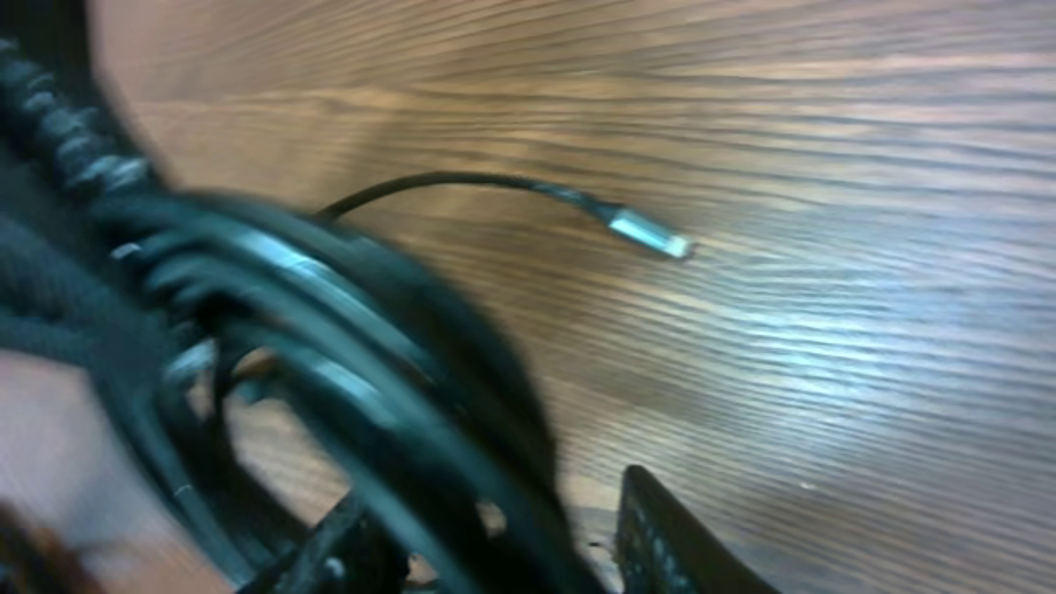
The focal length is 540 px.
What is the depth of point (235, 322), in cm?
7.8
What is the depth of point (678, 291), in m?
0.195
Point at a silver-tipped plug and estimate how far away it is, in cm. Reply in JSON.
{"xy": [629, 223], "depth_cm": 21.1}
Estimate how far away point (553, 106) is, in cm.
24.3
